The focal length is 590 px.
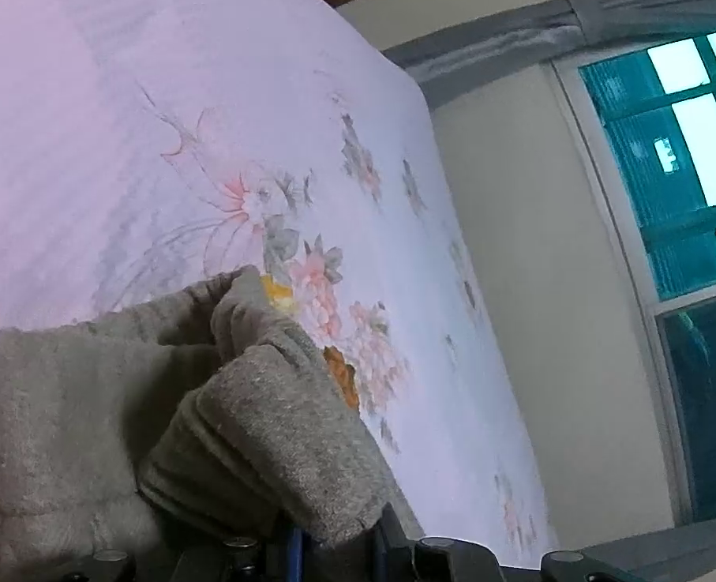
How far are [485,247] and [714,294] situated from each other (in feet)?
2.54

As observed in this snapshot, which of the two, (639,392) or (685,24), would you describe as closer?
(685,24)

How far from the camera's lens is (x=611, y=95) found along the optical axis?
166.6 centimetres

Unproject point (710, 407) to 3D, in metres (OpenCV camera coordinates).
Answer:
(1.174, 0.342, 1.691)

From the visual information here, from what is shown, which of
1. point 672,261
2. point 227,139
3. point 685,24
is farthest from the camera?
point 672,261

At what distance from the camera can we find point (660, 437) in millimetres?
1703

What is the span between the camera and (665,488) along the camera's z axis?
5.643 ft

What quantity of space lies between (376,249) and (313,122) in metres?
0.12

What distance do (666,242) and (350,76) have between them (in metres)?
1.45

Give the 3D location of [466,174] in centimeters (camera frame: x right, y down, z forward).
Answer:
(31.3, -34.5, 169.5)

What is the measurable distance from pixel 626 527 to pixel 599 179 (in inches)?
45.12

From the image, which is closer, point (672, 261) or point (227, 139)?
point (227, 139)

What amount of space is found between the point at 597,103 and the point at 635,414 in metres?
0.98

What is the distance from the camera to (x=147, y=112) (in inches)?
8.33

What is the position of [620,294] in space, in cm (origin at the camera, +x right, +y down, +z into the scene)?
(78.9, -1.1, 167.4)

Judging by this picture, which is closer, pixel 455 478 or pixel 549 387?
pixel 455 478

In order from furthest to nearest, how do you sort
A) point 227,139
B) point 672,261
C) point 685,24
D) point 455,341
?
point 672,261
point 685,24
point 455,341
point 227,139

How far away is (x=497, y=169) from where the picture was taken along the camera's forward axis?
5.513 ft

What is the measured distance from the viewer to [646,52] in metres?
1.62

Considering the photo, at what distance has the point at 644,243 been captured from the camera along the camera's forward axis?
1.69 m

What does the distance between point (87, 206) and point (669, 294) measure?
1.87 metres

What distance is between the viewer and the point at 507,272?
1710mm

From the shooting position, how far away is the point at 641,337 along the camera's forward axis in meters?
1.68
